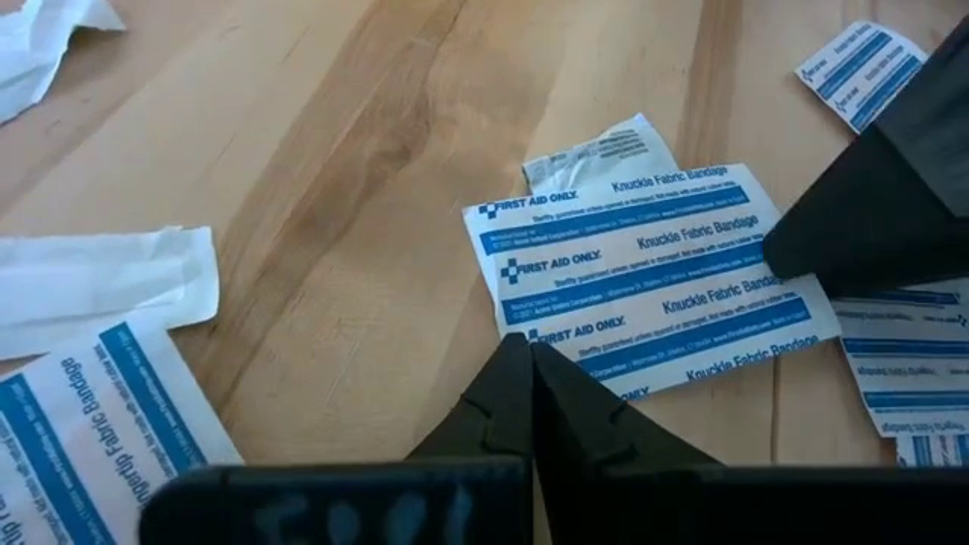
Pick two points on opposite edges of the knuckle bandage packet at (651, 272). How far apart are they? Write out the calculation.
Real size ≈ 5.5 cm
Edges: (622, 181), (686, 382)
Size in pixels = √((686 − 622)² + (382 − 181)²) = 211 px
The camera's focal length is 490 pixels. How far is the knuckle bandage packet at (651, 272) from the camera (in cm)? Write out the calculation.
Distance = focal length × real size / size in pixels = 490 × 5.5 / 211 = 12.8 cm
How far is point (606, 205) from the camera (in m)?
0.129
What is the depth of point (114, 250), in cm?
9.1
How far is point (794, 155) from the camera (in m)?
0.164
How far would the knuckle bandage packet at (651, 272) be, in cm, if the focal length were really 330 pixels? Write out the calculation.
Distance = focal length × real size / size in pixels = 330 × 5.5 / 211 = 8.6 cm
